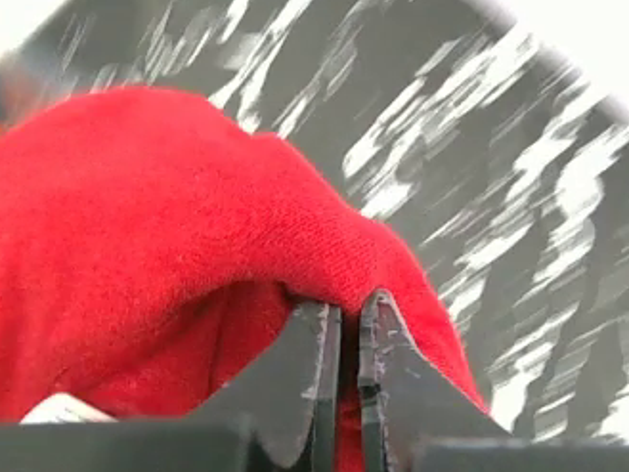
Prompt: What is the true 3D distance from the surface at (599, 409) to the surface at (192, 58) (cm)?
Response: Best guess: 39.7cm.

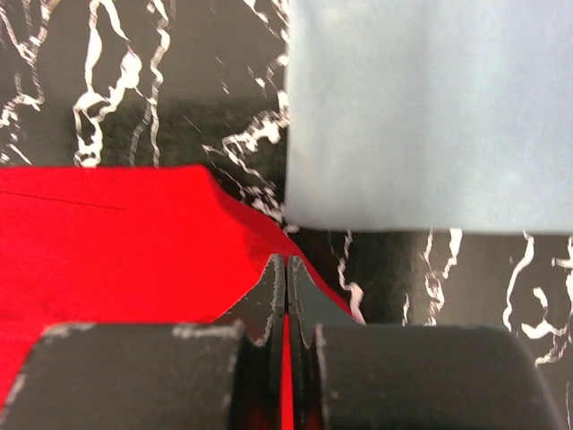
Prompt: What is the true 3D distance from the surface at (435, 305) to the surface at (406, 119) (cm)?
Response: Best guess: 11.5cm.

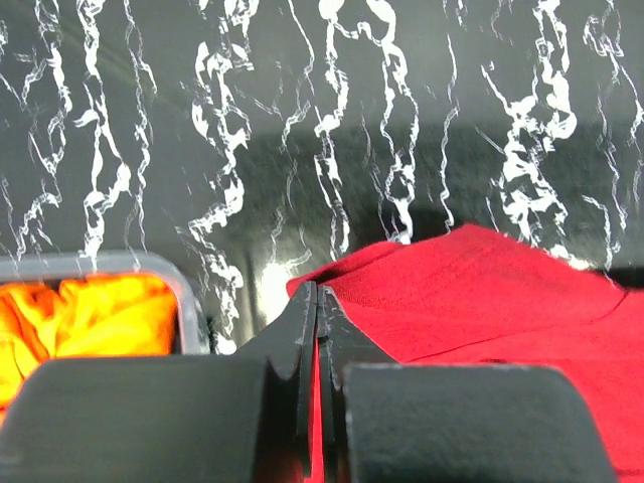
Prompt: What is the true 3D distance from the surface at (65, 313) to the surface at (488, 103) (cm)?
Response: Best guess: 39.4cm.

